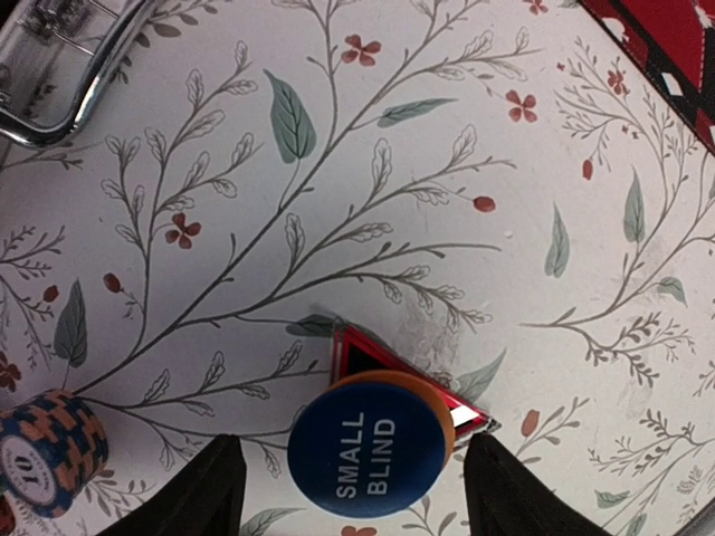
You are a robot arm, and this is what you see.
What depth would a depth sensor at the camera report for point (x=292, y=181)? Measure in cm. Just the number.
11.9
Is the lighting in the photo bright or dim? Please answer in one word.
Dim
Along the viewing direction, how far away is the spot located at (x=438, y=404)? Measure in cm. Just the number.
11.0
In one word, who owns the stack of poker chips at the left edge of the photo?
Unknown
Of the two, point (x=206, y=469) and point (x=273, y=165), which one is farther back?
point (x=273, y=165)
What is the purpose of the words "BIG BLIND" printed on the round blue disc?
The round blue disc actually reads "SMALL BLIND", not "BIG BLIND".
